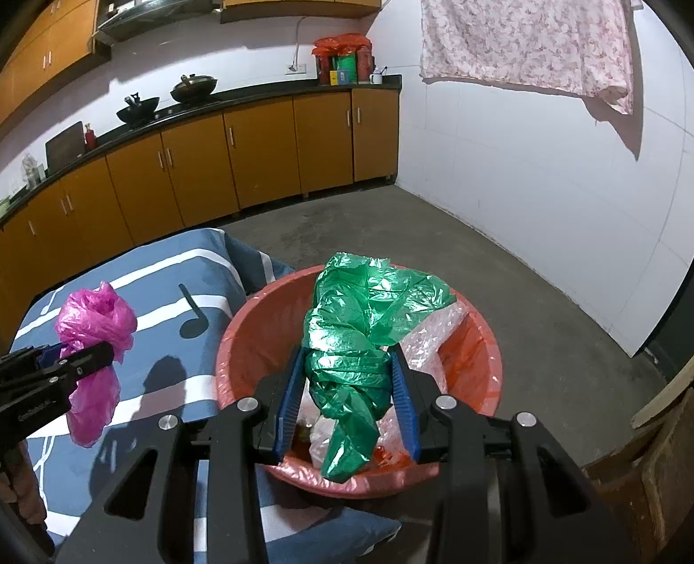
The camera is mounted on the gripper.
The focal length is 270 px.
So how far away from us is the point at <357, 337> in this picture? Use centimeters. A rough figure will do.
It's roughly 11 centimeters from the lens.

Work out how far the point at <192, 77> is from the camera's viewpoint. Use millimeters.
It's 1074 millimeters away.

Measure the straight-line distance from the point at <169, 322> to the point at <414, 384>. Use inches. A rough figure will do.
About 12 inches, straight-line.

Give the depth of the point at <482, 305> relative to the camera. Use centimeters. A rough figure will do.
Estimated at 98 centimeters.

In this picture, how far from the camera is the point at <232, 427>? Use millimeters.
Looks like 62 millimeters.

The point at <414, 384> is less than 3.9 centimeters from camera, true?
no

